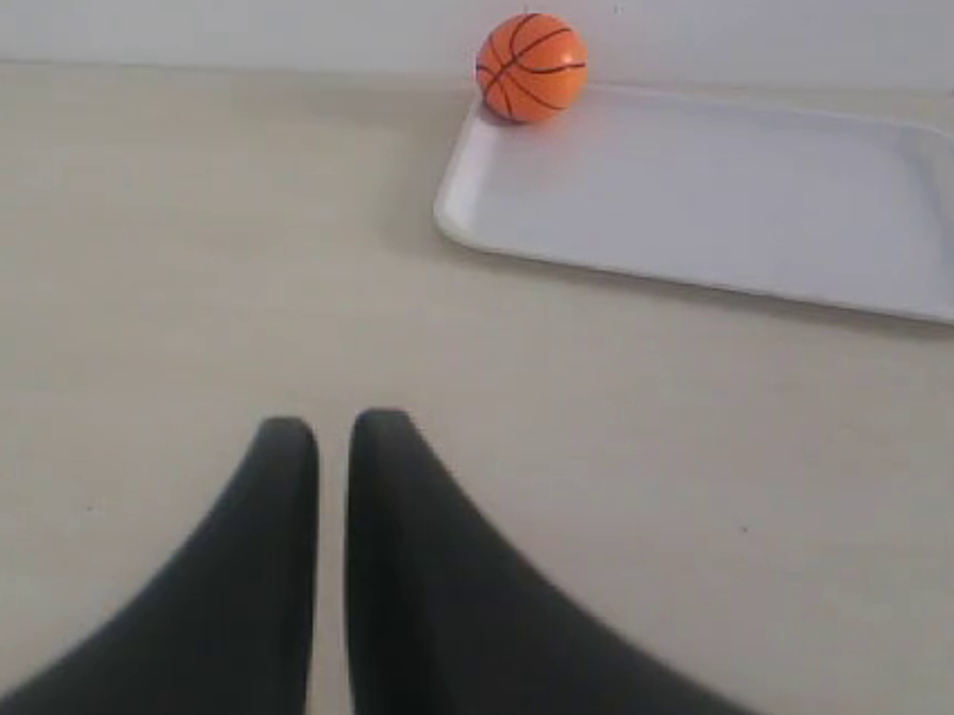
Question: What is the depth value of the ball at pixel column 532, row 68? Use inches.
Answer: It's about 23.5 in away.

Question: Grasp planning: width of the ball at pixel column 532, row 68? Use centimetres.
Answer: I'd say 5.9 cm.

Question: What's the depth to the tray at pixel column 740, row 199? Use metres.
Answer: Looks like 0.555 m.

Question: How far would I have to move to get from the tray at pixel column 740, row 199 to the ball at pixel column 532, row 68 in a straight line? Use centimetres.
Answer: The distance is about 12.8 cm.

